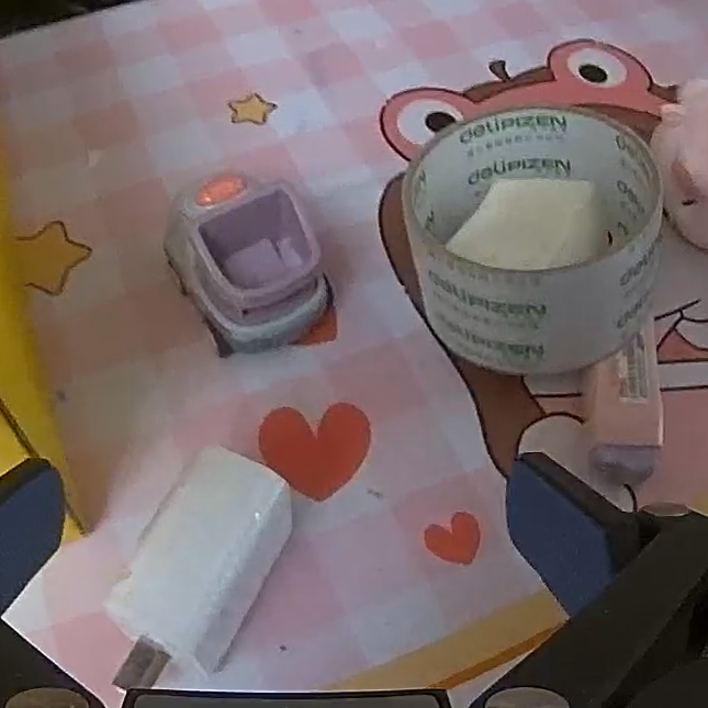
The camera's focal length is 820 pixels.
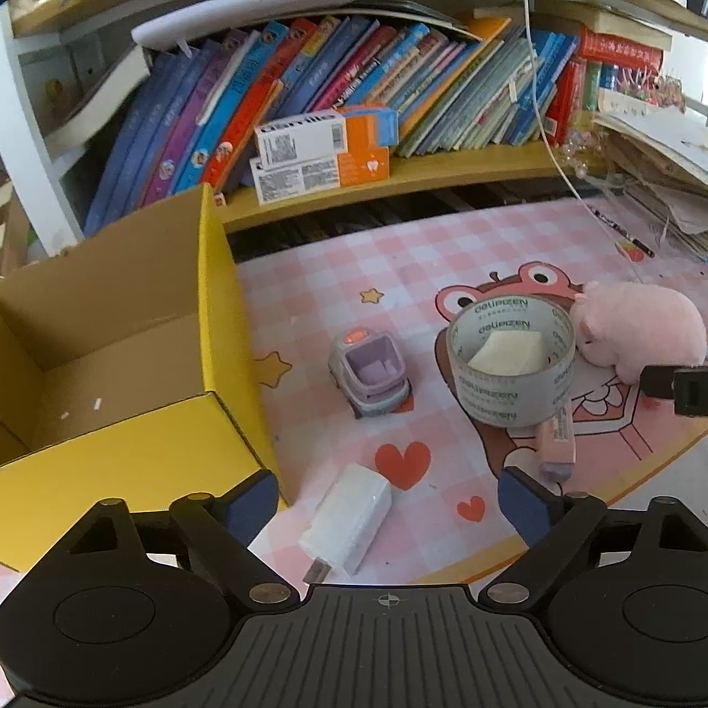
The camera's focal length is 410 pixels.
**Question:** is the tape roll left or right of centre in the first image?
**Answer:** Right

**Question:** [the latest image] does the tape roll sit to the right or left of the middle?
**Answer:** Right

